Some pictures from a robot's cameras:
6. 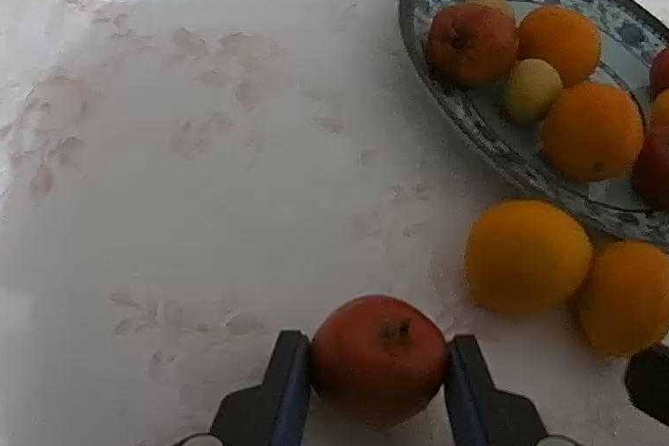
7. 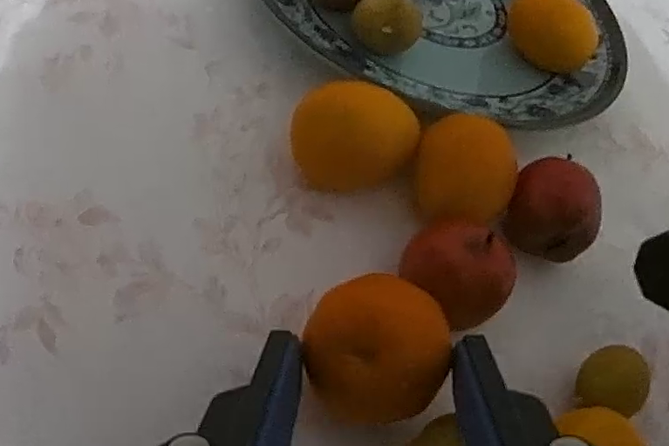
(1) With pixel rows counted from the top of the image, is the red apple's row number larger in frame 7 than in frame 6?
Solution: No
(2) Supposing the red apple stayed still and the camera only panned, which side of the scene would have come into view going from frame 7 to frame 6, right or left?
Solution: Right
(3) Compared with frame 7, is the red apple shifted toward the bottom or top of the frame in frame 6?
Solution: Bottom
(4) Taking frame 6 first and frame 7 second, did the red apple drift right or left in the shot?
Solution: Right
